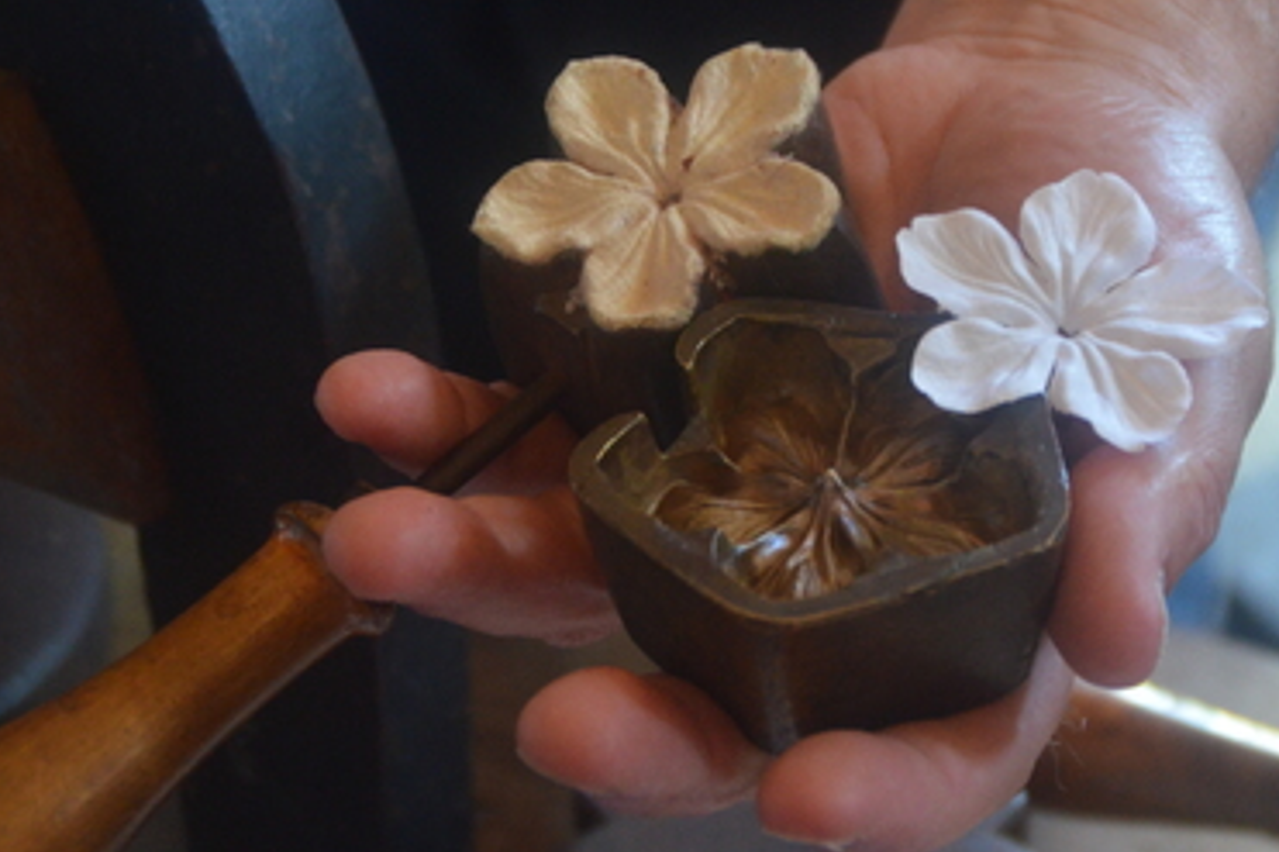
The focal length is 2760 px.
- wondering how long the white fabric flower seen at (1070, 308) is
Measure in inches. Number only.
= 2.5
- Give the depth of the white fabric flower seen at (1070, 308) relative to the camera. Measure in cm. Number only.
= 48.5
